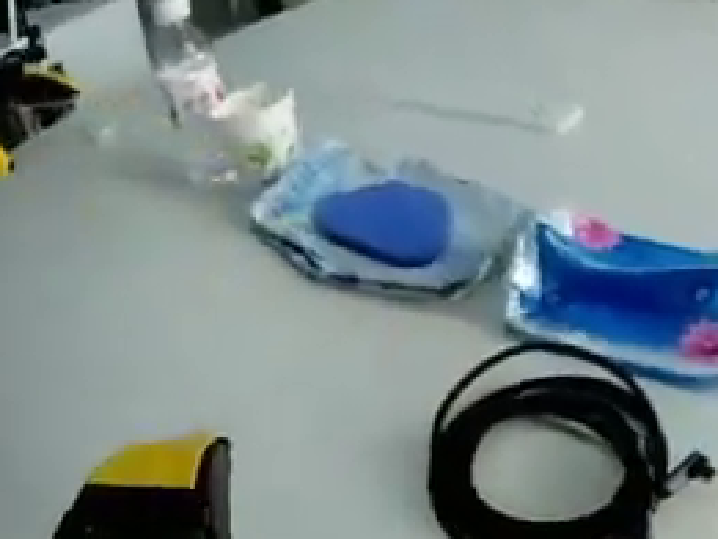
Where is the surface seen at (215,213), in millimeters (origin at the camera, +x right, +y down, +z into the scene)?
(-126, -45, 496)

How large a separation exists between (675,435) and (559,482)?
6.1cm

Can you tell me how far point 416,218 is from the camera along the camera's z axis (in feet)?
1.33

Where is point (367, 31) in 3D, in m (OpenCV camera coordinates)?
(0.002, -0.373, 0.870)

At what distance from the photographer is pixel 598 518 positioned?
0.21m

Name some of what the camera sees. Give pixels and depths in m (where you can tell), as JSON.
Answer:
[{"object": "cup", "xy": [257, 127], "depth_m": 0.454}, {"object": "cable coil", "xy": [546, 457]}, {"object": "bag", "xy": [309, 207], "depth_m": 0.451}, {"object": "bottle", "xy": [180, 72], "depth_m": 0.465}, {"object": "blue packet", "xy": [636, 301], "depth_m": 0.296}]

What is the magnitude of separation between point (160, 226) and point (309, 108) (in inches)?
9.32

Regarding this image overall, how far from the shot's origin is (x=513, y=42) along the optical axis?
2.321 ft

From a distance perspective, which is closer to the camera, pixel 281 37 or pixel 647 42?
pixel 647 42

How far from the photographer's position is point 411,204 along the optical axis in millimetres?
420

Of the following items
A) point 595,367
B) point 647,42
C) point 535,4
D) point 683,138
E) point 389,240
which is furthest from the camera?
point 535,4

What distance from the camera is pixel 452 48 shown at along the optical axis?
0.73 m

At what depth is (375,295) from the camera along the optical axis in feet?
1.22

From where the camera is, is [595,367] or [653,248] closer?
[595,367]

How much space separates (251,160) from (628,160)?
313mm

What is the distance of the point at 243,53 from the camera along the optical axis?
904 millimetres

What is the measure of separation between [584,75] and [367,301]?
0.40 m

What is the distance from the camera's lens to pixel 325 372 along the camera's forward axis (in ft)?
1.08
